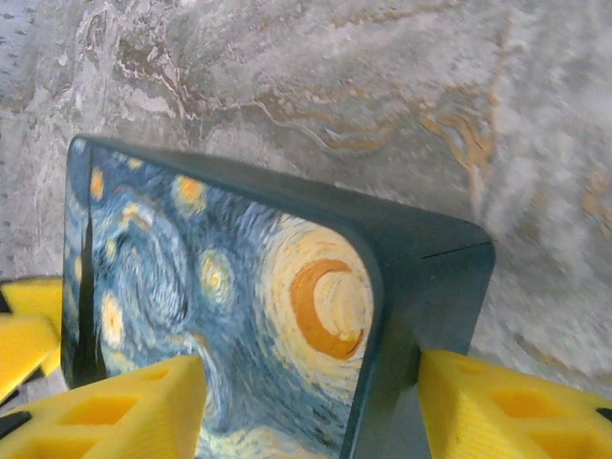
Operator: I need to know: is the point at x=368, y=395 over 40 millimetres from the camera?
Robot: Yes
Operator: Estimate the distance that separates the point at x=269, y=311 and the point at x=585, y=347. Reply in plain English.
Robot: The Euclidean distance from the point at x=269, y=311 to the point at x=585, y=347 measures 93 millimetres.
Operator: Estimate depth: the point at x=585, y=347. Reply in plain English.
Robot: In this image, the depth of the point at x=585, y=347 is roughly 108 millimetres.
